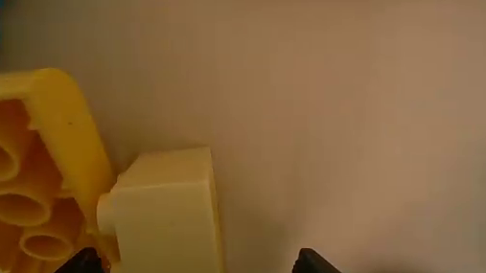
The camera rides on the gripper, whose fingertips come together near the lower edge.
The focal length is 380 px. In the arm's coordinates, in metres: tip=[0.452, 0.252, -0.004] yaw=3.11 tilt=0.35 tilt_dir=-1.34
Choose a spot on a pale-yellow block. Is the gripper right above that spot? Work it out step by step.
Pale-yellow block: pixel (172, 264)
Where the gripper would land: (196, 269)
Gap right in the picture ≈ -0.004 m
Gap up in the picture ≈ 0.008 m
Picture right, in the arm's axes = (cos(yaw), sin(yaw)) = (cos(3.11), sin(3.11)) = (-1.000, 0.032)
Picture up, in the arm's axes = (-sin(yaw), cos(yaw)) = (-0.032, -1.000)
Move = gap right × picture right + gap up × picture up = -0.004 × (-1.000, 0.032) + 0.008 × (-0.032, -1.000) = (0.004, -0.008) m
Target = tip + move = (0.452, 0.252) + (0.004, -0.008) = (0.456, 0.244) m
Length of the move = √(0.004² + (-0.008)²) = 0.009 m
Lined up (within 0.02 m)? 0.009 < 0.02, so yes
